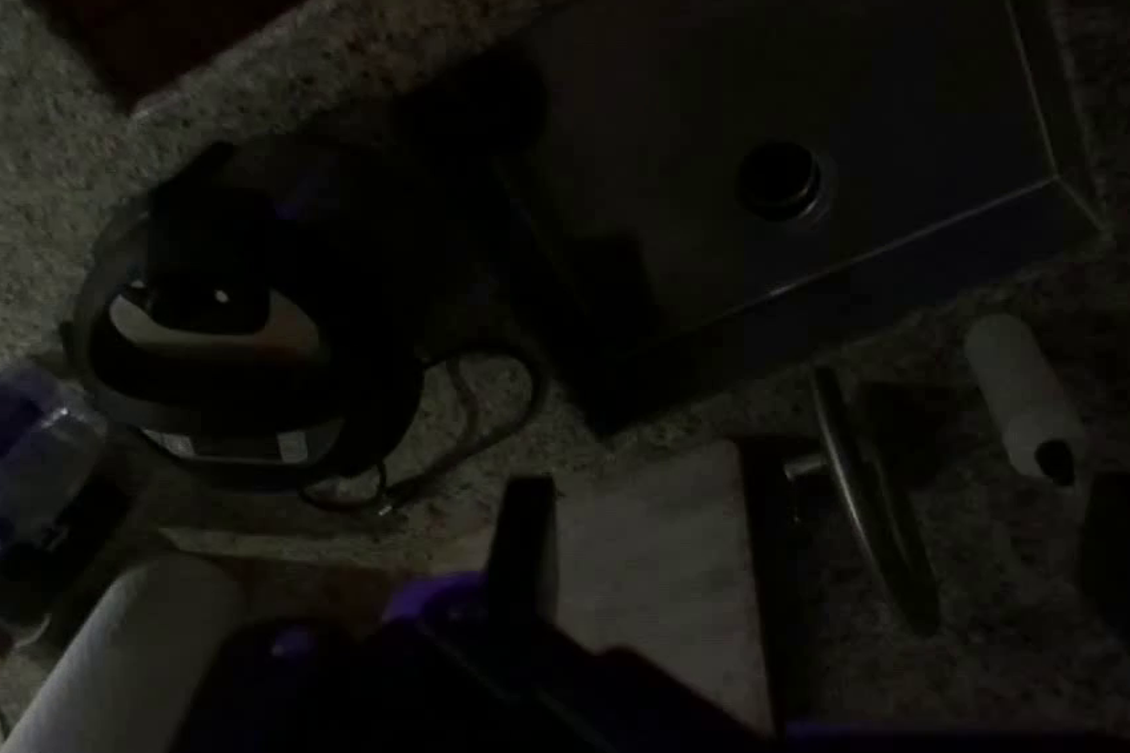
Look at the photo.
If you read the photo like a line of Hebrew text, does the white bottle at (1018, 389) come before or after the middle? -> before
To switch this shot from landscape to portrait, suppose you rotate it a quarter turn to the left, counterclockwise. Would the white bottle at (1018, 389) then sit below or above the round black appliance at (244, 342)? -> above
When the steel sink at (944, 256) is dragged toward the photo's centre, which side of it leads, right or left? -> left
